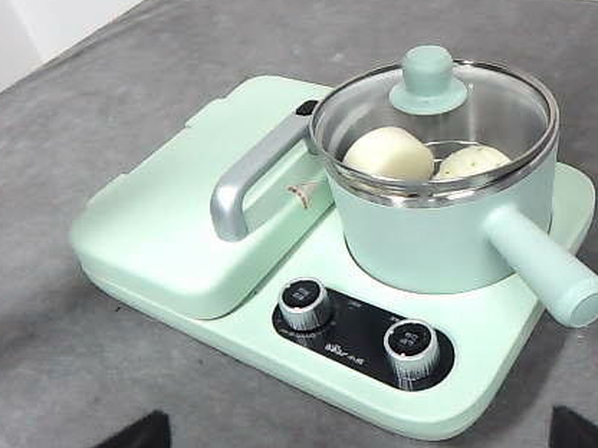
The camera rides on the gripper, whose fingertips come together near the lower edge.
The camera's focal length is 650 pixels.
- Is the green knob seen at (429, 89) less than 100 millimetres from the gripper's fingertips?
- no
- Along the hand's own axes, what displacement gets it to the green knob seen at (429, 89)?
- right: 43 millimetres / up: 34 millimetres / forward: 312 millimetres
